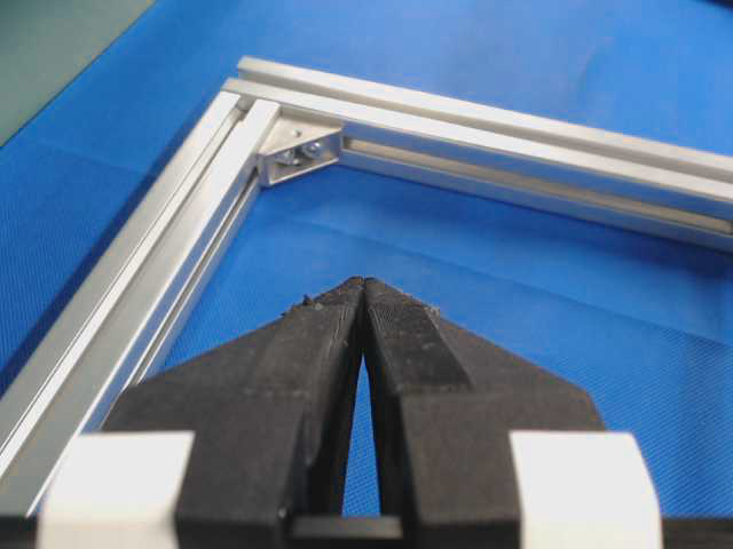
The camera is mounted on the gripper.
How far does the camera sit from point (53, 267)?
roughly 287 millimeters

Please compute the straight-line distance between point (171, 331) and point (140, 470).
roughly 202 millimeters

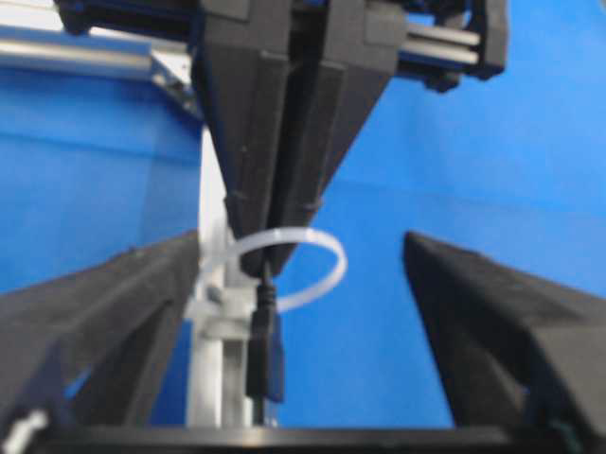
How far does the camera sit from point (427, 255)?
roughly 135 millimeters

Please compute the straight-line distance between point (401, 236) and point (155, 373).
roughly 182 millimeters

